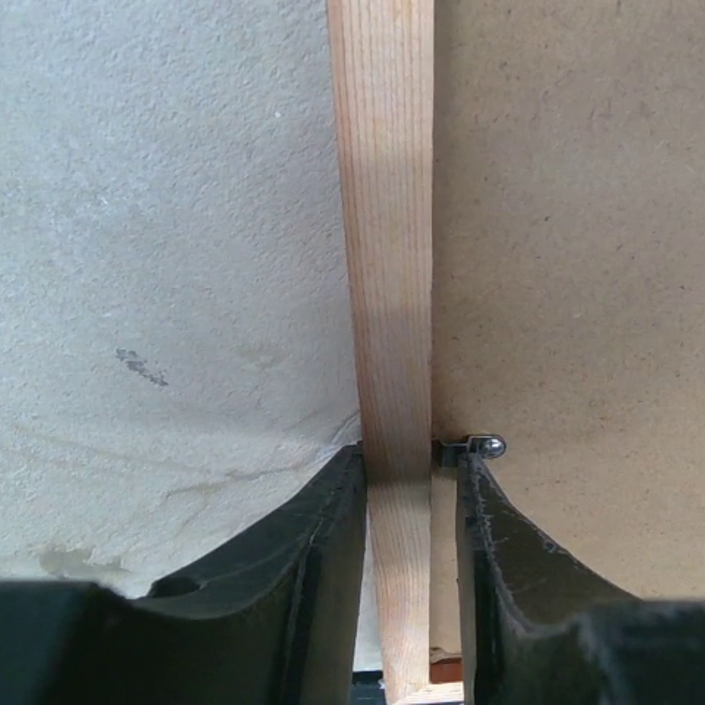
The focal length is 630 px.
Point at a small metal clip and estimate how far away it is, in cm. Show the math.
Pixel: (444, 451)
Edges: (433, 456), (505, 443)
Span in the image = √((505 - 433)² + (456 - 443)²) = 73 px
Physical span ≈ 1.8 cm
Depth = focal length · physical span / span in the image = 630 · 1.8 / 73 = 15.5 cm
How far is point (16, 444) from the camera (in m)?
0.147
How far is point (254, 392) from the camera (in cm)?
14.4
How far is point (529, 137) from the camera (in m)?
0.110
